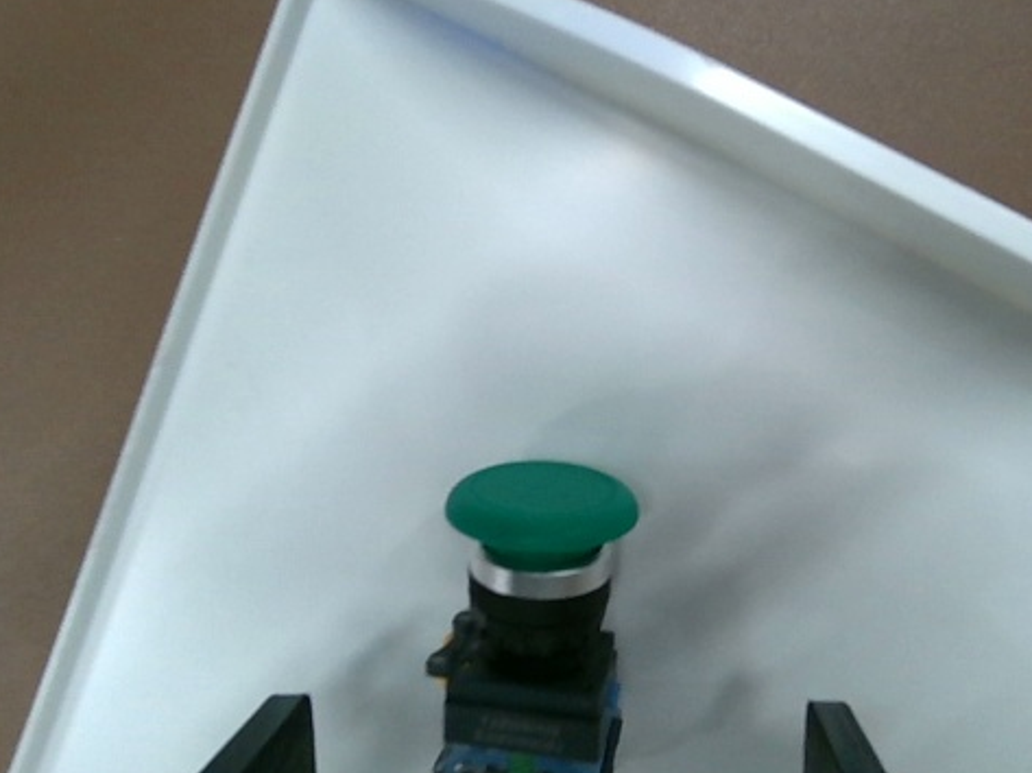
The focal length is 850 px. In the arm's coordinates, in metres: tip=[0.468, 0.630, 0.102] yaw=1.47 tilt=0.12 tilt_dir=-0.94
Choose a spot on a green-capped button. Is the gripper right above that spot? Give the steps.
Green-capped button: at (542, 643)
Going straight down, the gripper lands at: (571, 708)
Error right in the image ≈ -0.005 m
Error up in the image ≈ 0.014 m
Image right, in the arm's axes = (cos(yaw), sin(yaw)) = (cos(1.47), sin(1.47)) = (0.101, 0.995)
Image up, in the arm's axes = (-sin(yaw), cos(yaw)) = (-0.995, 0.101)
Move = error right · image right + error up · image up = -0.005 · (0.101, 0.995) + 0.014 · (-0.995, 0.101) = (-0.014, -0.004) m
Goal = tip + move = (0.468, 0.630) + (-0.014, -0.004) = (0.454, 0.626) m
Length of the move = √((-0.014)² + (-0.004)²) = 0.015 m
Lined up (within 0.02 m)? 0.015 < 0.02, so yes
